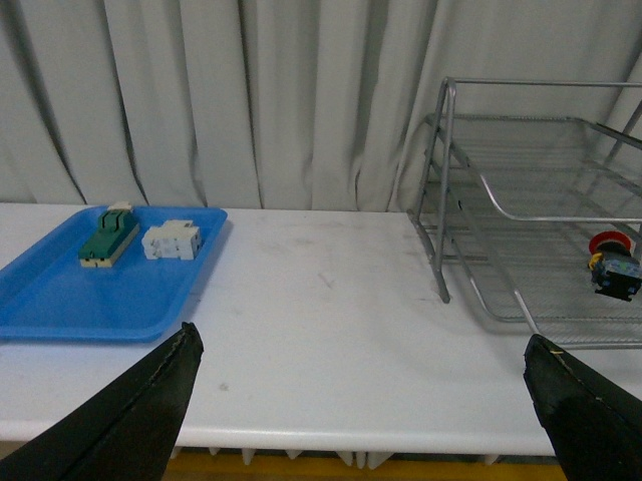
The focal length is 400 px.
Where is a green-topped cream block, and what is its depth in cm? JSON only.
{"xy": [109, 237], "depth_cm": 59.8}
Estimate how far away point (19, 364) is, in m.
0.434
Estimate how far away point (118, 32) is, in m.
0.577
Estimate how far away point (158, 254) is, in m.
0.597
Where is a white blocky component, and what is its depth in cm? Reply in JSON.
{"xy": [172, 241], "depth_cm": 58.5}
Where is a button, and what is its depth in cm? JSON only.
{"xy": [612, 267], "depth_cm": 39.0}
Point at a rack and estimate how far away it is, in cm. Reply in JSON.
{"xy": [443, 189], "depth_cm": 53.8}
